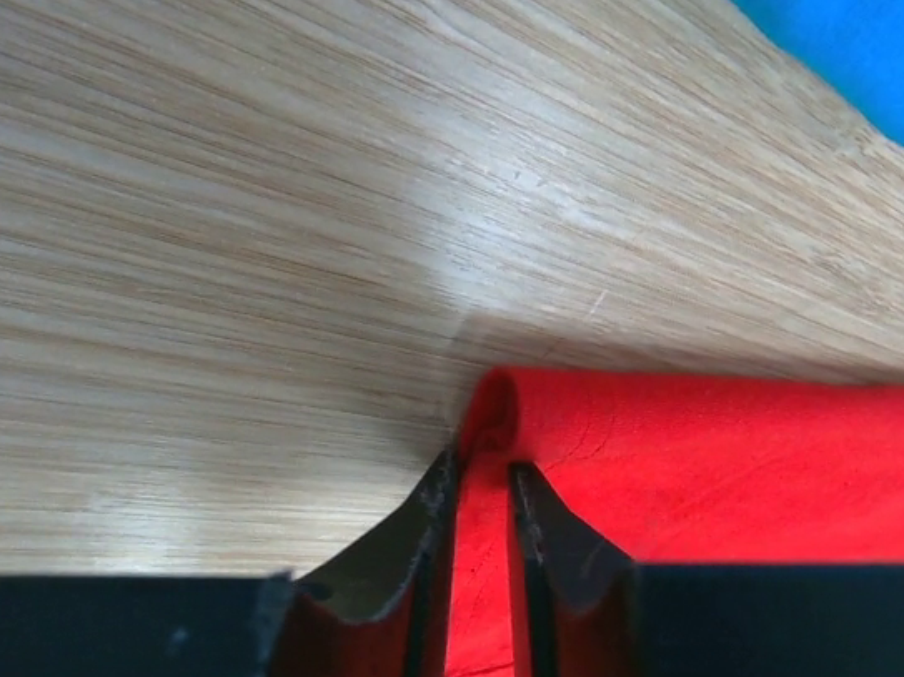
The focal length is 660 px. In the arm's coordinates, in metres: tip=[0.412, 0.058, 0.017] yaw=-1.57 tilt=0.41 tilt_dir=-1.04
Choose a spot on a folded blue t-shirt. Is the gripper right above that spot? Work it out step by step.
Folded blue t-shirt: pixel (881, 39)
Spot straight below the gripper: (484, 462)
Offset right in the image ~ 0.059 m
Offset up in the image ~ 0.088 m
Image right, in the arm's axes = (cos(yaw), sin(yaw)) = (cos(-1.57), sin(-1.57)) = (0.001, -1.000)
Image up, in the arm's axes = (-sin(yaw), cos(yaw)) = (1.000, 0.001)
Move = offset right * image right + offset up * image up = 0.059 * (0.001, -1.000) + 0.088 * (1.000, 0.001) = (0.088, -0.059) m
Target = tip + move = (0.412, 0.058) + (0.088, -0.059) = (0.500, -0.001) m
Length of the move = sqrt(0.088**2 + (-0.059)**2) = 0.106 m
Lined up (within 0.02 m)? 0.106 >= 0.02, so no
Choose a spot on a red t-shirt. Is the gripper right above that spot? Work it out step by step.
Red t-shirt: pixel (764, 463)
Spot straight below the gripper: (484, 462)
Offset right in the image ~ 0.088 m
Offset up in the image ~ -0.030 m
Image right, in the arm's axes = (cos(yaw), sin(yaw)) = (cos(-1.57), sin(-1.57)) = (0.001, -1.000)
Image up, in the arm's axes = (-sin(yaw), cos(yaw)) = (1.000, 0.001)
Move = offset right * image right + offset up * image up = 0.088 * (0.001, -1.000) + (-0.030) * (1.000, 0.001) = (-0.030, -0.088) m
Target = tip + move = (0.412, 0.058) + (-0.030, -0.088) = (0.382, -0.030) m
Length of the move = sqrt((-0.030)**2 + (-0.088)**2) = 0.093 m
Lined up (within 0.02 m)? 0.093 >= 0.02, so no
